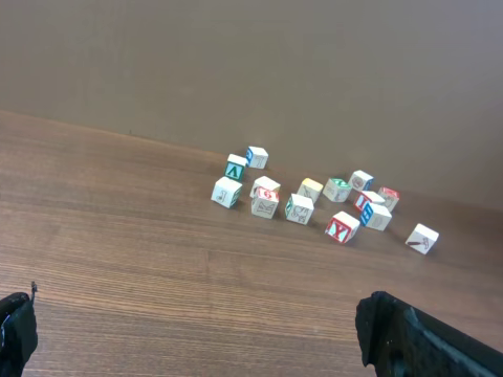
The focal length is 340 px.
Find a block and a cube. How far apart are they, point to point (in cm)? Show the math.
Block: pixel (343, 225), depth ≈ 46.8 cm
Cube: pixel (301, 204), depth ≈ 48.4 cm
Offset in the image plane ≈ 6.1 cm
Depth offset = 48.4 - 46.8 = 1.6 cm
Total distance = √(offset in the image plane² + depth offset²) = √(6.1² + 1.6²) = 6.3 cm
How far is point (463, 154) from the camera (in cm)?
67.1
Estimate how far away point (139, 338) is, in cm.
27.5
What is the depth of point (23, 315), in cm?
9.0
